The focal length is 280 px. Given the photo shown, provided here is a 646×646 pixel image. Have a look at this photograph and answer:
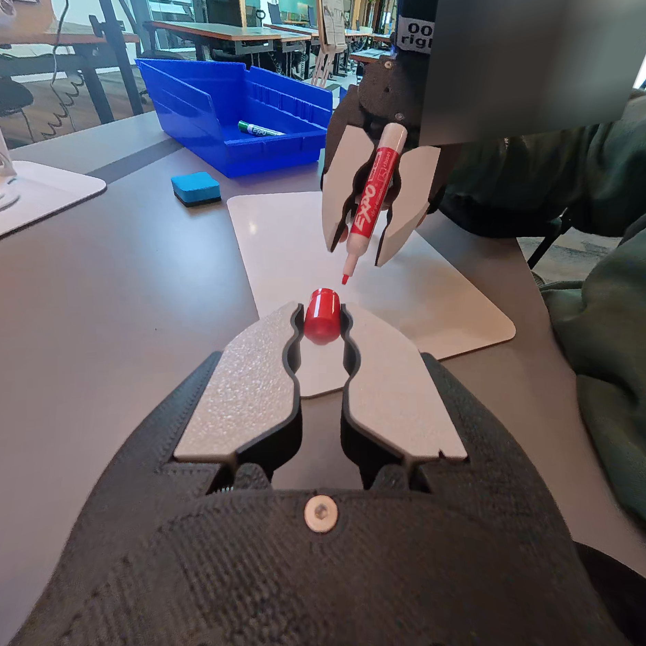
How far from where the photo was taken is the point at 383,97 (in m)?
0.20

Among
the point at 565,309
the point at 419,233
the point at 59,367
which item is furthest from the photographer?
the point at 419,233

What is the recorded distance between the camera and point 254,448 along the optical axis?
0.213ft

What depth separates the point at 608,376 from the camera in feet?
0.68

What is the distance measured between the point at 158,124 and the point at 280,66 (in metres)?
4.31

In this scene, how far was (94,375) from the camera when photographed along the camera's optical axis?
0.624ft

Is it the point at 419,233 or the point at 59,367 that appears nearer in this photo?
the point at 59,367

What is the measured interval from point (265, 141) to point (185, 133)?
0.16 meters

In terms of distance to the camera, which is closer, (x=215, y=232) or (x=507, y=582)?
(x=507, y=582)

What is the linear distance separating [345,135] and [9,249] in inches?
13.12

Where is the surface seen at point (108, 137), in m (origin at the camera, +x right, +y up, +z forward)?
(-0.386, 0.334, 0.499)

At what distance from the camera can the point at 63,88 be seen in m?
3.21

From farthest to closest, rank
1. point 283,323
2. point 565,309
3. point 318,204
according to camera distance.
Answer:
point 318,204 → point 565,309 → point 283,323

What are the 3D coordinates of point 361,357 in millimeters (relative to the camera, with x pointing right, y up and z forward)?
(13, -12, 92)

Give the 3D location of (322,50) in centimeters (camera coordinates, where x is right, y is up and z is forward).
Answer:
(-0.1, 86.4, 88.2)

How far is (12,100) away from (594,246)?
3870 mm

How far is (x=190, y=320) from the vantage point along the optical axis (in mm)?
232

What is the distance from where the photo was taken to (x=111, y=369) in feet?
0.64

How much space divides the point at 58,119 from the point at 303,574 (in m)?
4.01

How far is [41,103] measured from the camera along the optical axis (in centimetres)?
280.7

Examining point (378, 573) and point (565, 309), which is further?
point (565, 309)

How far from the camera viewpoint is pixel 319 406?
0.19 metres

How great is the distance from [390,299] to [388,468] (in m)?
0.23
